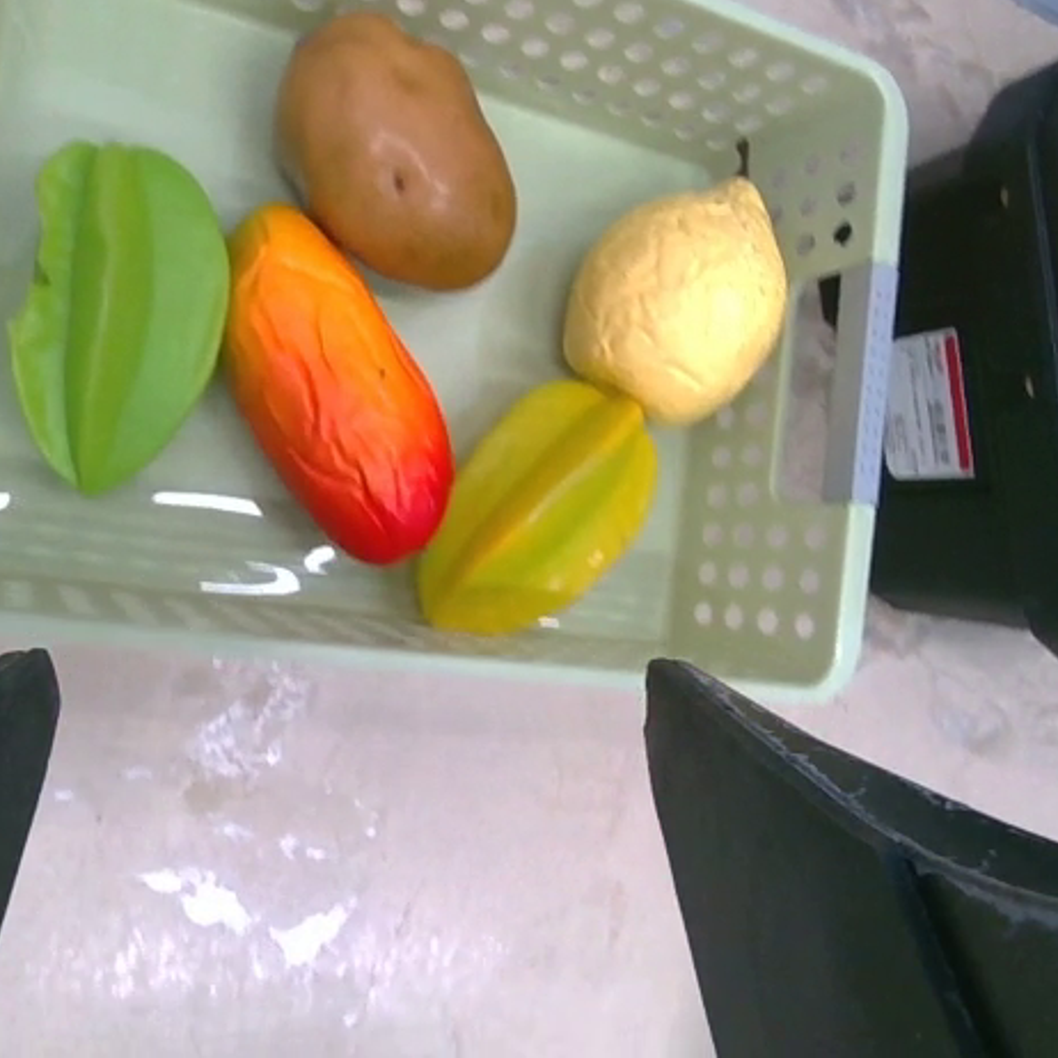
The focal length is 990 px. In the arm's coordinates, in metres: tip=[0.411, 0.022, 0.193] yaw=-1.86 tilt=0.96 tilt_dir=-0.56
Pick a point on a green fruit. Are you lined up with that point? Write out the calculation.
Green fruit: at (115, 326)
Spot straight below the gripper: (217, 638)
Gap right in the picture ≈ -0.023 m
Gap up in the picture ≈ 0.082 m
Picture right, in the arm's axes = (cos(yaw), sin(yaw)) = (cos(-1.86), sin(-1.86)) = (-0.285, -0.958)
Picture up, in the arm's axes = (-sin(yaw), cos(yaw)) = (0.958, -0.285)
Move = gap right × picture right + gap up × picture up = -0.023 × (-0.285, -0.958) + 0.082 × (0.958, -0.285) = (0.085, -0.001) m
Target = tip + move = (0.411, 0.022) + (0.085, -0.001) = (0.496, 0.021) m
Length of the move = √(0.085² + (-0.001)²) = 0.085 m
Lined up (within 0.02 m)? 0.085 ≥ 0.02, so no
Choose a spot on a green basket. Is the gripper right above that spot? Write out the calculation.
Green basket: at (49, 51)
Spot straight below the gripper: (217, 638)
Gap right in the picture ≈ -0.041 m
Gap up in the picture ≈ 0.174 m
Picture right, in the arm's axes = (cos(yaw), sin(yaw)) = (cos(-1.86), sin(-1.86)) = (-0.285, -0.958)
Picture up, in the arm's axes = (-sin(yaw), cos(yaw)) = (0.958, -0.285)
Move = gap right × picture right + gap up × picture up = -0.041 × (-0.285, -0.958) + 0.174 × (0.958, -0.285) = (0.178, -0.010) m
Target = tip + move = (0.411, 0.022) + (0.178, -0.010) = (0.589, 0.012) m
Length of the move = √(0.178² + (-0.010)²) = 0.178 m
Lined up (within 0.02 m)? 0.178 ≥ 0.02, so no
